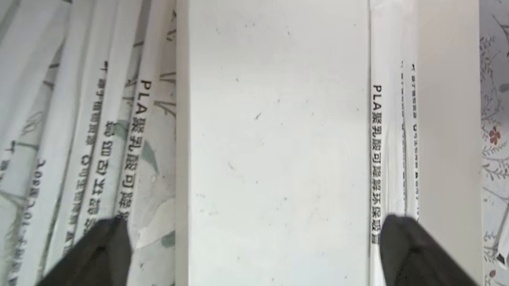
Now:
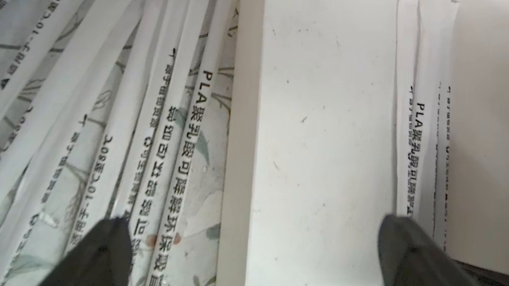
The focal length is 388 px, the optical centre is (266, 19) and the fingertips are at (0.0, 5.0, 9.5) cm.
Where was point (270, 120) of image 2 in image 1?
[220, 121]
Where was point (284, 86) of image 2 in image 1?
[233, 85]
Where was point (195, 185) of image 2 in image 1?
[144, 196]
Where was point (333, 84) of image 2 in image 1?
[284, 78]
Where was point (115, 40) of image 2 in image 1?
[40, 60]
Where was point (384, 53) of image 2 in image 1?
[345, 37]
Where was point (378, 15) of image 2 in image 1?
out of view
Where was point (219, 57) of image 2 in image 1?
[159, 64]
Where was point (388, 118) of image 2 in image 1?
[352, 103]
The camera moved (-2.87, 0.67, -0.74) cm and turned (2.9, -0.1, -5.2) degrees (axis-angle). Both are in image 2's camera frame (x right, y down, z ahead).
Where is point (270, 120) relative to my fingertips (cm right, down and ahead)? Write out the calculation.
Match in image 1: (220, 121)
Lens distortion: small
Corrected for the turn = (220, 121) rotated by (-2.9, 0.1, 5.2) degrees = (210, 138)
Parallax in x = 210 - 270 = -60 px
Pixels from centre = 210 - 266 = -56 px
Depth = (focal length · move right - pixels from centre · move ahead) / parallax = (388 · (-2.87) - (-56) · (-0.74)) / (-60) = (-1113.56 - 41.44) / (-60) = -1155 / (-60) = 19.2 cm
Right of the camera ≈ 0.2 cm
Down from the camera ≈ 4.7 cm
From the fingertips = (right, down, depth) - fingertips = (0.2, 4.7, 19.2) - (0.0, 5.0, 9.5) = (0.2, -0.3, 9.7) cm
Between the fingers? no
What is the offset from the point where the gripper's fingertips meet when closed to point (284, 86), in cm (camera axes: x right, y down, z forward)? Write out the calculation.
Match in image 1: (233, 85)
Lens distortion: small
Corrected for the turn = (233, 85) rotated by (-2.9, 0.1, 5.2) degrees = (227, 102)
Parallax in x = 227 - 284 = -57 px
Pixels from centre = 227 - 266 = -39 px
Depth = (focal length · move right - pixels from centre · move ahead) / parallax = (388 · (-2.87) - (-39) · (-0.74)) / (-57) = (-1113.56 - 28.86) / (-57) = -1142.42 / (-57) = 20.0 cm
Right of the camera ≈ 0.9 cm
Down from the camera ≈ 3.2 cm
From the fingertips = (right, down, depth) - fingertips = (0.9, 3.2, 20.0) - (0.0, 5.0, 9.5) = (0.9, -1.8, 10.5) cm
Between the fingers? no
